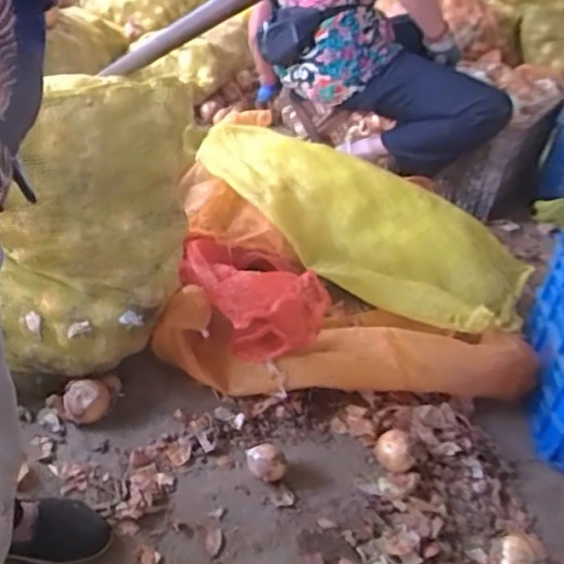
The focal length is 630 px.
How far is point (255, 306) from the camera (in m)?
1.17
